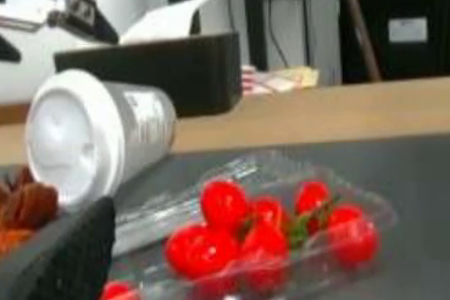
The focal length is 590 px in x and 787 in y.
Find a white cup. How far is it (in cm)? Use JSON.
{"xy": [94, 132], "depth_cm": 47.3}
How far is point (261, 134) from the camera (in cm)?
68.5
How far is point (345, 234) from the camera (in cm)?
34.8
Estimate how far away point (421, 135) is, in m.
0.608
